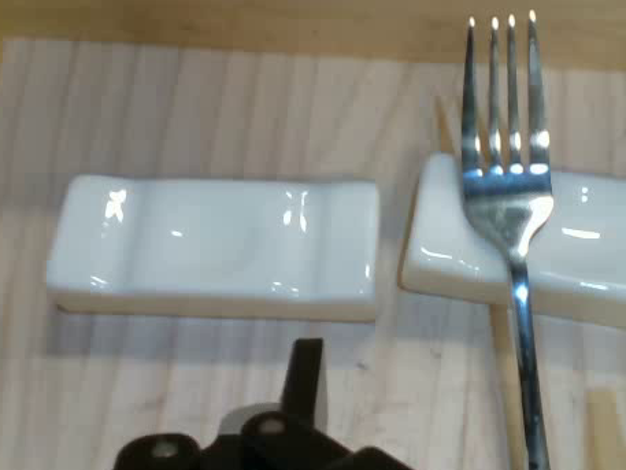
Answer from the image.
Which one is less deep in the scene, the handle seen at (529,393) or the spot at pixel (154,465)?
The spot at pixel (154,465)

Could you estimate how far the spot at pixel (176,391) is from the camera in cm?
About 27.0 cm

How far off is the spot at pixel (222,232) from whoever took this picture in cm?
About 26.4 cm

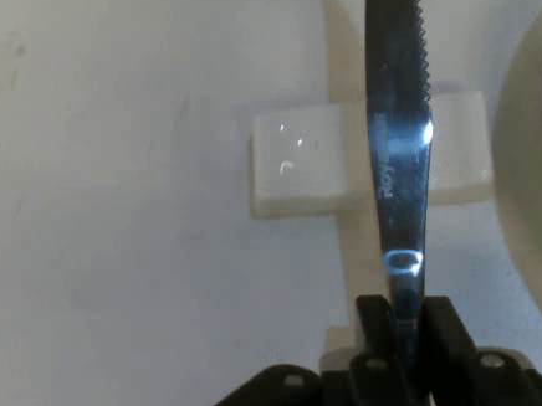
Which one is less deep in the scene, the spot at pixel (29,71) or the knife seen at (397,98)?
The knife seen at (397,98)

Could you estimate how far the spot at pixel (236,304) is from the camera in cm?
About 25.1 cm

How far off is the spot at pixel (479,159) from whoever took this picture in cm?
About 23.3 cm

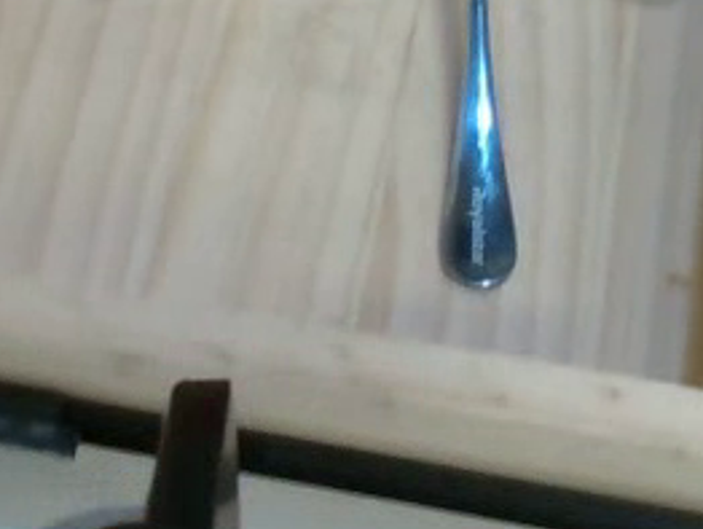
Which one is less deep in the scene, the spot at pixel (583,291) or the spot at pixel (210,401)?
The spot at pixel (210,401)

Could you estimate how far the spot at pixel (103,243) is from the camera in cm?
About 47.1 cm

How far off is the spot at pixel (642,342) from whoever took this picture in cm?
About 45.3 cm

